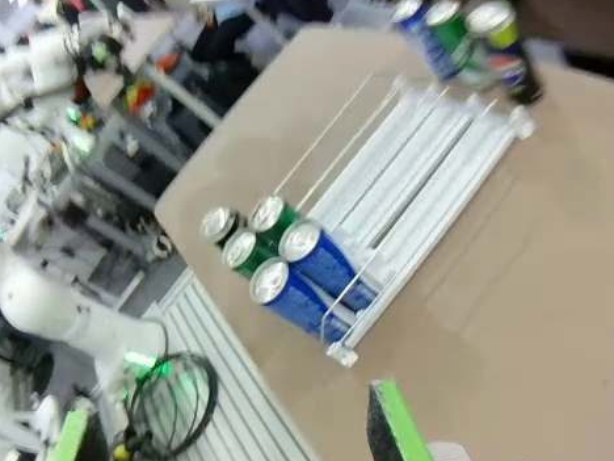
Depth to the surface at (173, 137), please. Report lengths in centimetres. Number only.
321.1
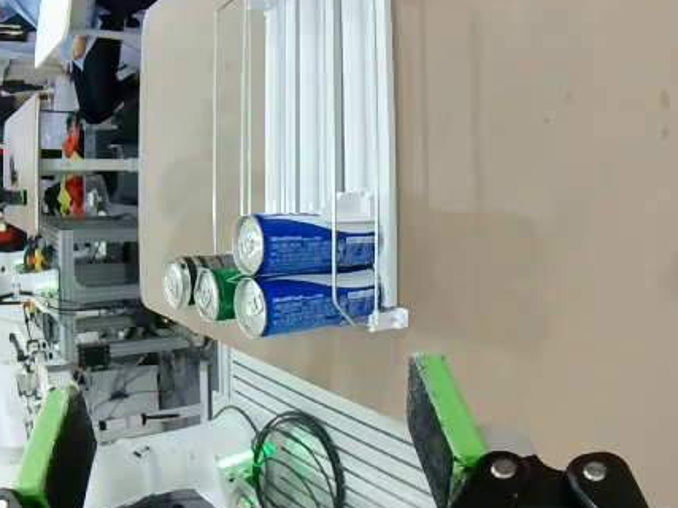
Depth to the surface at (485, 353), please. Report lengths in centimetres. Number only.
46.8
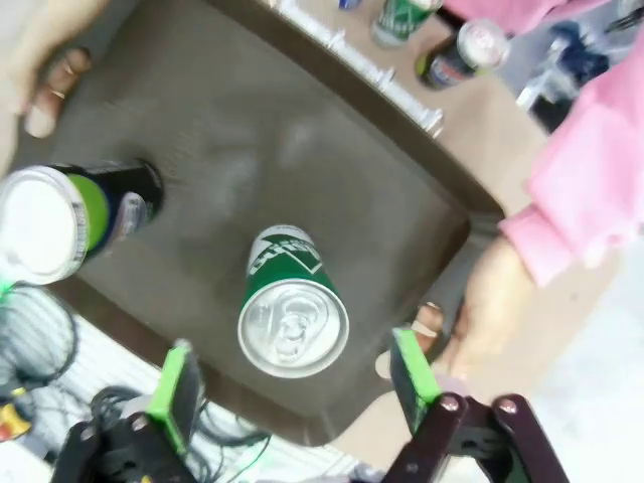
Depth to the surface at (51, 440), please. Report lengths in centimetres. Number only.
63.5
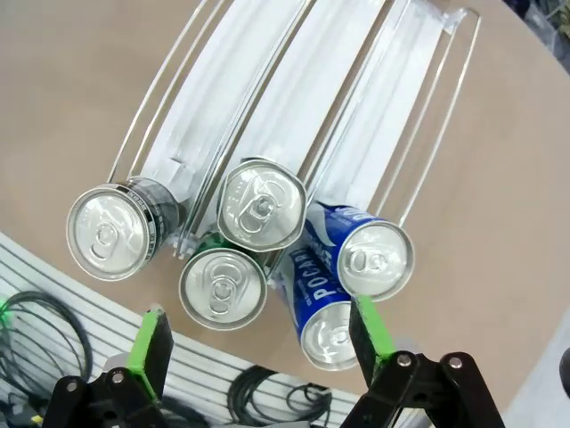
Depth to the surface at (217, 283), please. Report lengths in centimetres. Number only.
17.9
